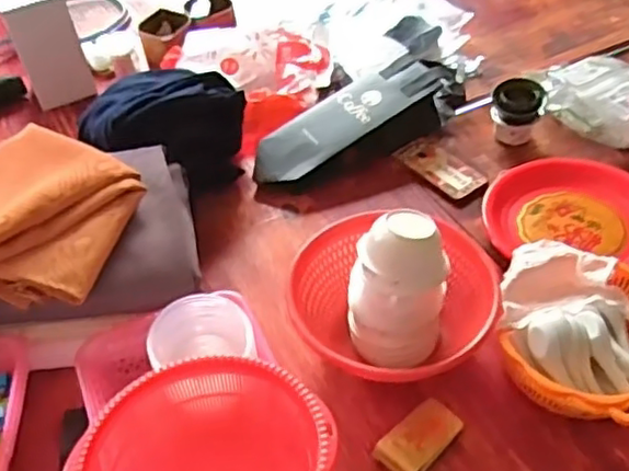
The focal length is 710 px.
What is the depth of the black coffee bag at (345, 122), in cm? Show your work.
Endpoints: (254, 164), (456, 73)
Actual size ≈ 36.7 cm
Size in the image = √((456 - 254)² + (164 - 73)²) = 222 px
Distance = focal length × actual size / size in the image = 710 × 36.7 / 222 = 117.4 cm
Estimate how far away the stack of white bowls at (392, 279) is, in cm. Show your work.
Endpoints: (408, 208), (384, 368)
Actual size ≈ 19.7 cm
Size in the image = √((408 - 384)² + (368 - 208)²) = 162 px
Distance = focal length × actual size / size in the image = 710 × 19.7 / 162 = 86.3 cm
